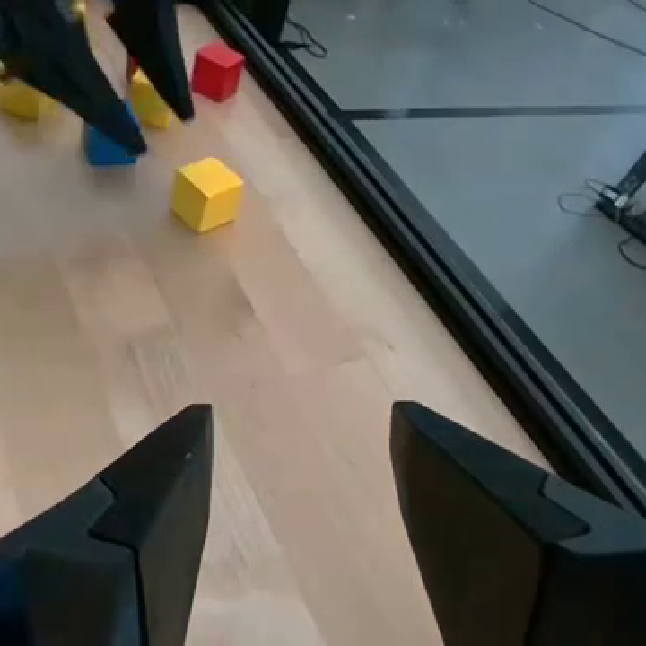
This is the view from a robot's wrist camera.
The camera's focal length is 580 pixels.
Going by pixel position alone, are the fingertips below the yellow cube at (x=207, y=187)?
yep

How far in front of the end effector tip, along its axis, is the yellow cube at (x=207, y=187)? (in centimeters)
24.9 cm

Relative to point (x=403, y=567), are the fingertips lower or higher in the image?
higher

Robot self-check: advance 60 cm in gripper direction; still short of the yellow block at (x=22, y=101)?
nope

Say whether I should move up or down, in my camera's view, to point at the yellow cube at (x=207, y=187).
up

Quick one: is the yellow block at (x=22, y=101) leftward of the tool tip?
yep

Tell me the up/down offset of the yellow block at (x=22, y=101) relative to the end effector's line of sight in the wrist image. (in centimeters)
up 6.0 cm

